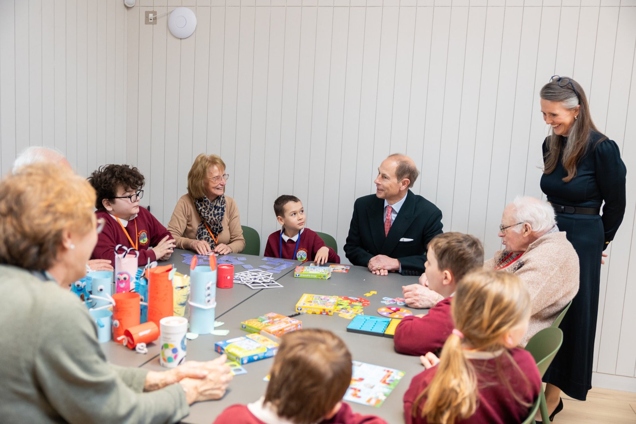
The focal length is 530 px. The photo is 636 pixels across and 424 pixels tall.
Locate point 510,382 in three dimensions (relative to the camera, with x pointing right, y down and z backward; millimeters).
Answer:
(553, 488, -1524)

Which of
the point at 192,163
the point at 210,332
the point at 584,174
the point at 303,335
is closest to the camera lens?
the point at 303,335

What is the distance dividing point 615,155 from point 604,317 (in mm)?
1586

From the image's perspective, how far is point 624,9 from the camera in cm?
383

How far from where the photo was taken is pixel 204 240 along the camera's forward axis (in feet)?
12.8

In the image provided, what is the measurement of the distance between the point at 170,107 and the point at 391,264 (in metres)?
2.63

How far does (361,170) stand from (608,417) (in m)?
2.49

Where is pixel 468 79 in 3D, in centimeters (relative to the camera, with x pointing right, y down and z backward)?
(118, -103, -414)

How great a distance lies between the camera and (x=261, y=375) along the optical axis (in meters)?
1.76

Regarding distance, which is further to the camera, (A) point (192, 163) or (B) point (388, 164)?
(A) point (192, 163)

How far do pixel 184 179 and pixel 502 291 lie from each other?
3743 millimetres

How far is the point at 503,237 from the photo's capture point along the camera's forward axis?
112 inches

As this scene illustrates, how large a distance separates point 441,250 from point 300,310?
0.70 m

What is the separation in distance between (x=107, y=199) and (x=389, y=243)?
6.13 ft

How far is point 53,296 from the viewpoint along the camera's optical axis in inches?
48.1

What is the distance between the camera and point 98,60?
4395 mm

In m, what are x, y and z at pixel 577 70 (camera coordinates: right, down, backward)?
(1.93, -1.05, -3.95)

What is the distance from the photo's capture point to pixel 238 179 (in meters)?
4.67

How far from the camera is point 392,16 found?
421 cm

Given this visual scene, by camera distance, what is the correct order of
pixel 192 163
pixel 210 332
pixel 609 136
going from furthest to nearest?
pixel 192 163
pixel 609 136
pixel 210 332

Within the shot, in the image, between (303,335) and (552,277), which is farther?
(552,277)

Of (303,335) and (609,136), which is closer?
(303,335)

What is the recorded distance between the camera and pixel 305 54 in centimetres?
441
